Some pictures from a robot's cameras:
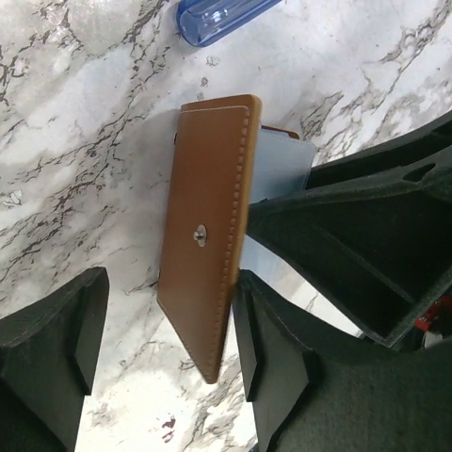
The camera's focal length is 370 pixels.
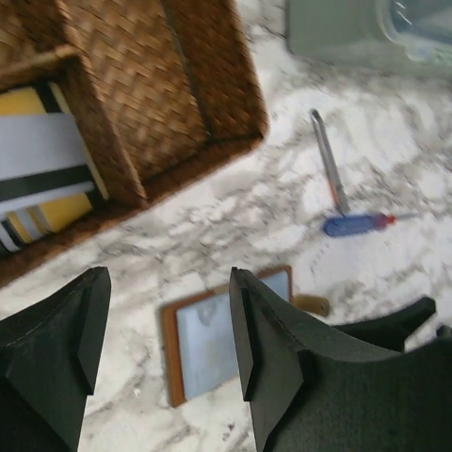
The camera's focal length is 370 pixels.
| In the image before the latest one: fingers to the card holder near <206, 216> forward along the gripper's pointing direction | 2.3 cm. |
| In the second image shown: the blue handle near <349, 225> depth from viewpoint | 42.1 cm. |
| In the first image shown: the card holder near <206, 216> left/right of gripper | Right. |
